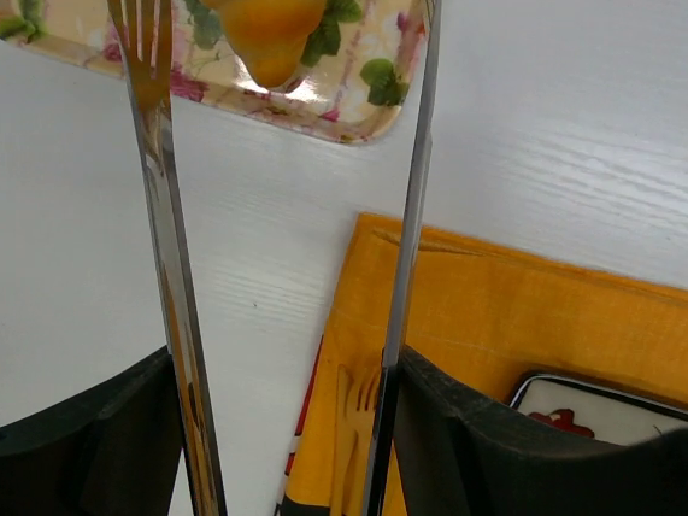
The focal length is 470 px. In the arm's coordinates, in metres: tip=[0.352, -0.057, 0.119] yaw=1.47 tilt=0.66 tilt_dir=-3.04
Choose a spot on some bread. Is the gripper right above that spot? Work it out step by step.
Bread: at (269, 30)
Where the gripper would land: (328, 276)
Error right in the image ≈ -0.019 m
Error up in the image ≈ 0.109 m
Image right, in the arm's axes = (cos(yaw), sin(yaw)) = (cos(1.47), sin(1.47)) = (0.101, 0.995)
Image up, in the arm's axes = (-sin(yaw), cos(yaw)) = (-0.995, 0.101)
Move = error right * image right + error up * image up = -0.019 * (0.101, 0.995) + 0.109 * (-0.995, 0.101) = (-0.110, -0.008) m
Goal = tip + move = (0.352, -0.057) + (-0.110, -0.008) = (0.242, -0.065) m
Length of the move = sqrt((-0.110)^2 + (-0.008)^2) = 0.110 m
Lined up (within 0.02 m)? 0.110 >= 0.02, so no
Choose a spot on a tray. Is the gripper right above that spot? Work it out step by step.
Tray: at (359, 60)
Where the gripper would land: (328, 276)
Error right in the image ≈ 0.016 m
Error up in the image ≈ 0.102 m
Image right, in the arm's axes = (cos(yaw), sin(yaw)) = (cos(1.47), sin(1.47)) = (0.101, 0.995)
Image up, in the arm's axes = (-sin(yaw), cos(yaw)) = (-0.995, 0.101)
Move = error right * image right + error up * image up = 0.016 * (0.101, 0.995) + 0.102 * (-0.995, 0.101) = (-0.100, 0.026) m
Goal = tip + move = (0.352, -0.057) + (-0.100, 0.026) = (0.252, -0.031) m
Length of the move = sqrt((-0.100)^2 + 0.026^2) = 0.103 m
Lined up (within 0.02 m)? 0.103 >= 0.02, so no
